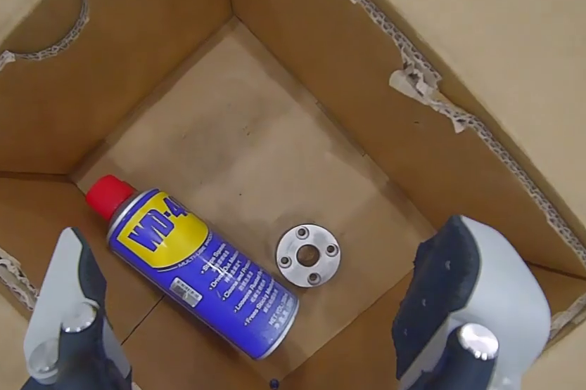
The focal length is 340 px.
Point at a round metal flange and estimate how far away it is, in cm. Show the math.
Location: (307, 250)
Edges: (285, 278), (330, 233)
Apparent size = sqrt((330 - 285)^2 + (278 - 233)^2) = 64 px
Real size: about 5.6 cm
Depth = focal length * real size / apparent size = 340 * 5.6 / 64 = 29.7 cm
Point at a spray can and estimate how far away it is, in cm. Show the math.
Location: (166, 242)
Edges: (93, 185), (284, 336)
Apparent size = sqrt((284 - 93)^2 + (336 - 185)^2) = 243 px
Real size: about 19.4 cm
Depth = focal length * real size / apparent size = 340 * 19.4 / 243 = 27.1 cm
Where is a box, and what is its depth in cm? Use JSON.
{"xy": [375, 52], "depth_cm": 17.5}
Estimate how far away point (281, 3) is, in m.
0.215
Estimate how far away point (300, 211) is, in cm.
31.5
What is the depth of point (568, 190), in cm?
15.1
